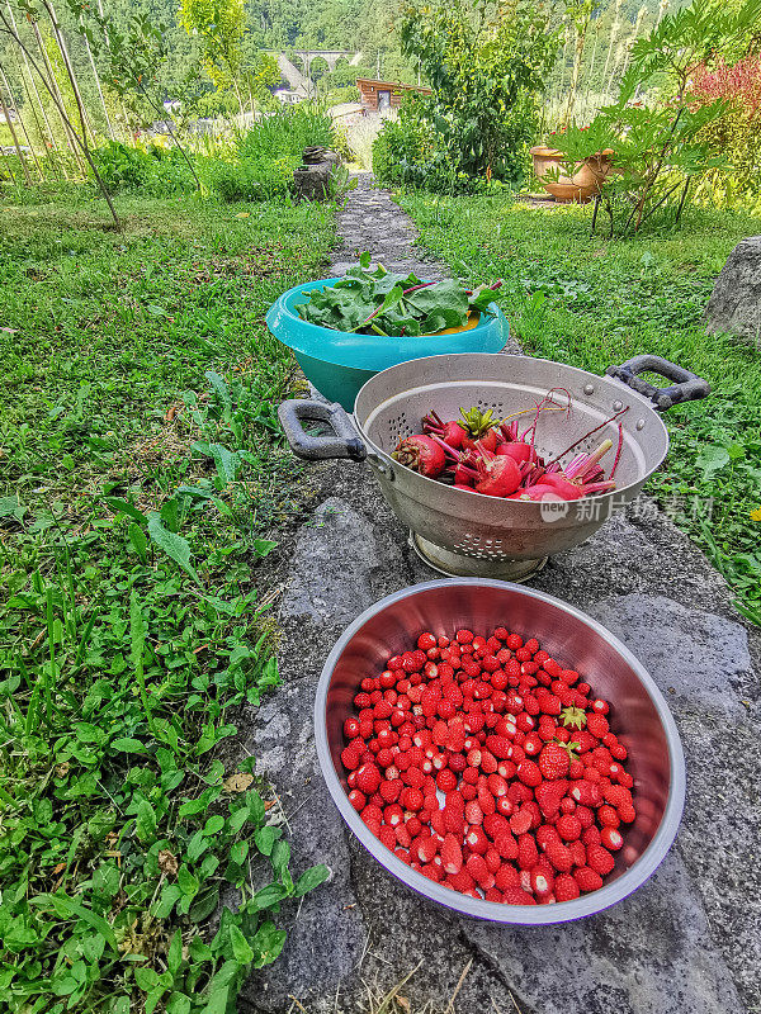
Question: Check whether the width of the pile of strawberries at (488, 770) is under 9in. True or false?
Answer: true

Question: Compute the real length of the turquoise plastic bowl at (365, 351). Answer in a sentence.
Answer: Measured along its longest side, the turquoise plastic bowl at (365, 351) is about 10.0in.

Question: Which one is farther, camera-wise: the green leafy chard in bowl at (392, 302) or the pile of strawberries at (488, 770)? Answer in a sentence.
Answer: In terms of distance to the camera, between the green leafy chard in bowl at (392, 302) and the pile of strawberries at (488, 770) the larger belongs to the green leafy chard in bowl.

